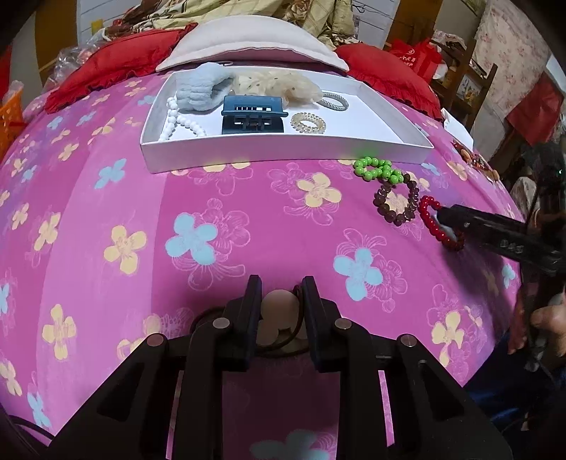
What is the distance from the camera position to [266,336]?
0.363ft

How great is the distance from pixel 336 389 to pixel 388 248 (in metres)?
0.114

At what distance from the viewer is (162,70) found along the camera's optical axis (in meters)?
0.303

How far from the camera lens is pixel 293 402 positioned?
0.311 ft

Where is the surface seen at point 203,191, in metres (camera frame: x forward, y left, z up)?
(0.163, 0.060, 0.031)

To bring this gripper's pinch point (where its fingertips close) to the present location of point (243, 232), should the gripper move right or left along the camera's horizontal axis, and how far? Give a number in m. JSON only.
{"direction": "left", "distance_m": 0.025}

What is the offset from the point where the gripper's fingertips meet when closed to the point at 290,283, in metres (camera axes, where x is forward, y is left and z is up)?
(0.004, -0.007, 0.002)

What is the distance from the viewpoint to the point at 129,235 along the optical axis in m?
0.132

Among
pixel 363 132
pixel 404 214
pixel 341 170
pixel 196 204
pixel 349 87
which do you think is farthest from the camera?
pixel 349 87

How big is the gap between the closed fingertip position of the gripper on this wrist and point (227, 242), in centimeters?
4.6

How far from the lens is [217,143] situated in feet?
0.523

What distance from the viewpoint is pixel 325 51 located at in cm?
37.1

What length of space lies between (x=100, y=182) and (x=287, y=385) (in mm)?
226

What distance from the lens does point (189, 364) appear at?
54 millimetres

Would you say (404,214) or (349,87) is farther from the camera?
(349,87)

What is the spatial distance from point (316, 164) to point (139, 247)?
0.555ft

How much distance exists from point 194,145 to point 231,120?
0.062 metres

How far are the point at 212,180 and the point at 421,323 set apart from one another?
0.203 m

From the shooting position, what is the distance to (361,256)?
154 mm

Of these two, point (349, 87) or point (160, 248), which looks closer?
point (160, 248)

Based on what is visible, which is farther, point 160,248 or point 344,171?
point 344,171

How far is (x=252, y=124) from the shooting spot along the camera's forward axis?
19.5cm

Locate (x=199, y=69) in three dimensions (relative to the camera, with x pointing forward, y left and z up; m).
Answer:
(0.196, 0.097, 0.195)

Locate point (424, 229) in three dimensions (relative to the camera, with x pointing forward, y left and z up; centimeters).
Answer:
(18.2, -14.3, 0.2)

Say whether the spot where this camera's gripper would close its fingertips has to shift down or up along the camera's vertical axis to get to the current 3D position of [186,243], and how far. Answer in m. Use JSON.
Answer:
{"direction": "up", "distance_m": 0.027}

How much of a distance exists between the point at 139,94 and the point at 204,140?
25.3 centimetres

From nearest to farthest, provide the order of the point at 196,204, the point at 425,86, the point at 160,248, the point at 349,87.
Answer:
the point at 160,248, the point at 196,204, the point at 349,87, the point at 425,86
